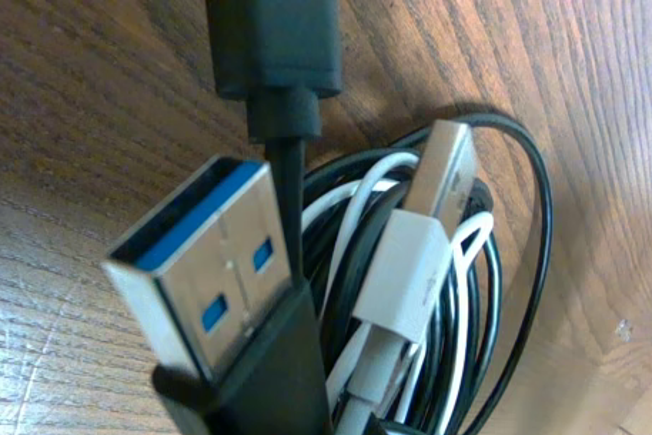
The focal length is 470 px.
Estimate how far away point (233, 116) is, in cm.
9.8
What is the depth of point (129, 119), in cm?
8.6
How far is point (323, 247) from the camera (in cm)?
11.2
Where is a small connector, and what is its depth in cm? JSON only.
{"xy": [194, 265], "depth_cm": 4.6}
